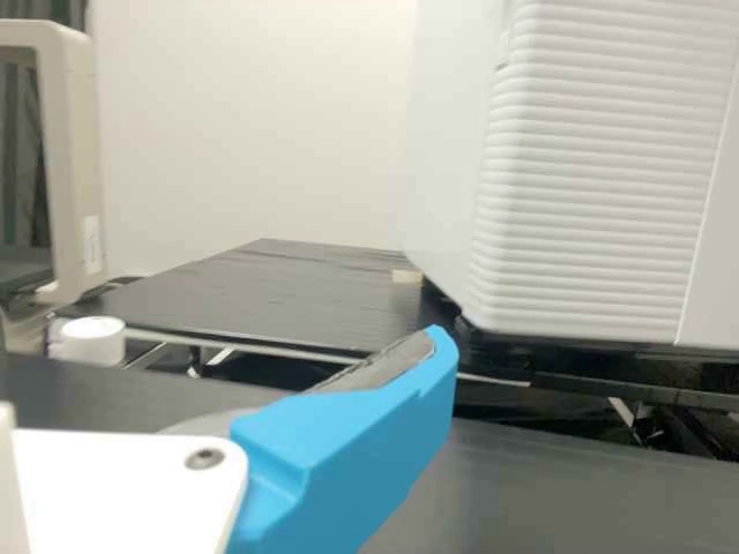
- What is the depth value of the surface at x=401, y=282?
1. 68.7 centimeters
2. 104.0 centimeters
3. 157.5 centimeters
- 1
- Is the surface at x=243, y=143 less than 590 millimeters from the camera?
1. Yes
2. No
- 2
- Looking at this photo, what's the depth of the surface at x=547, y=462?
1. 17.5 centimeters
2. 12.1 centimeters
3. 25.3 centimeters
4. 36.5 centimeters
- 3
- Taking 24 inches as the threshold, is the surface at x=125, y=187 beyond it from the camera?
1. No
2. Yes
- 2
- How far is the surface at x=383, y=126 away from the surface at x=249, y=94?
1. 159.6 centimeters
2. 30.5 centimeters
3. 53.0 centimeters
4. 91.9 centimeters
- 2
